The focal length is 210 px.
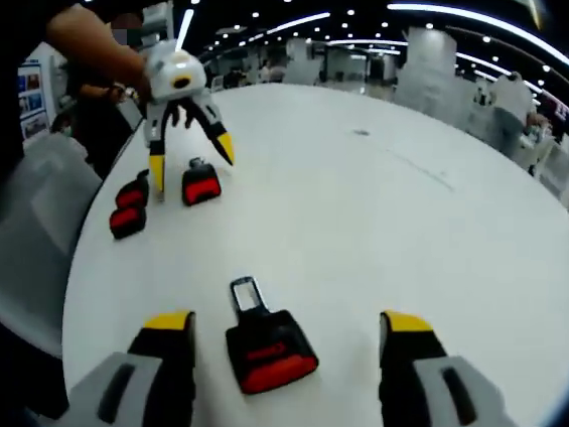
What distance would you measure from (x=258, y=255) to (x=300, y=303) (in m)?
0.063

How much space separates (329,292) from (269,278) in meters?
0.053

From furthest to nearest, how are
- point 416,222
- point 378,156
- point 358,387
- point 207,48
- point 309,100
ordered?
point 207,48
point 309,100
point 378,156
point 416,222
point 358,387

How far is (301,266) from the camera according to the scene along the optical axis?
18.5 centimetres

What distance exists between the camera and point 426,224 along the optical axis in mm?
219

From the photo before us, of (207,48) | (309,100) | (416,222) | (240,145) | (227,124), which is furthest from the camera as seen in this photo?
(207,48)

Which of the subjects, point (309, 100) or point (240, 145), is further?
point (309, 100)

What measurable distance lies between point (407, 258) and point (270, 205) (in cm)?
16.5

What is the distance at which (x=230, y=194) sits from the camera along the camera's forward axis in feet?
0.912

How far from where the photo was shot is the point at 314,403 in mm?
95

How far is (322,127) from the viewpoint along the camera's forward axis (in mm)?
496

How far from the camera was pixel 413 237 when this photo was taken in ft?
0.672

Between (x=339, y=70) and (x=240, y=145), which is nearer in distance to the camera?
(x=240, y=145)

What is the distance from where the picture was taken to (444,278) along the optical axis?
0.523 feet

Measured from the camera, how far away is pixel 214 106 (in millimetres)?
272

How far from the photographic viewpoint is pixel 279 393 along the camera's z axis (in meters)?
0.103

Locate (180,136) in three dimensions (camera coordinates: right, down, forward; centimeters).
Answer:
(-29.6, -22.5, 53.3)

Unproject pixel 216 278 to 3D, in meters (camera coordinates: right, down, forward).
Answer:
(-0.061, 0.058, 0.177)

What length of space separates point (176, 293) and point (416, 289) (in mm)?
216

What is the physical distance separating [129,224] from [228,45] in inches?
263.76

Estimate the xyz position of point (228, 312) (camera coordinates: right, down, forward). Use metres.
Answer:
(-0.045, 0.079, 0.152)

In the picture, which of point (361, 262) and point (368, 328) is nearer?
point (368, 328)

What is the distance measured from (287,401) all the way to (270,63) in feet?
21.855
